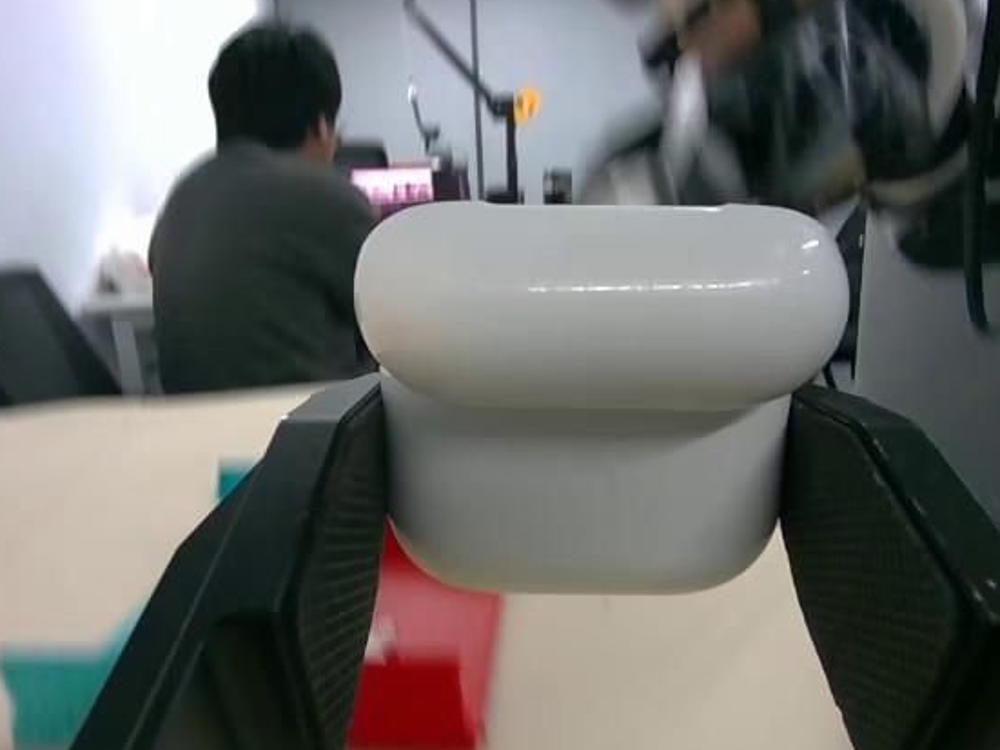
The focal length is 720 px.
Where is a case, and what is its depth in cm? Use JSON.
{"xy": [594, 394], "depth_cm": 7.9}
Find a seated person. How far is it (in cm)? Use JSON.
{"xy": [264, 258], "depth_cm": 90.6}
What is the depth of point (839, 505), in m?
0.08
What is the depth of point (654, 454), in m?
0.09
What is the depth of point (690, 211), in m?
0.08
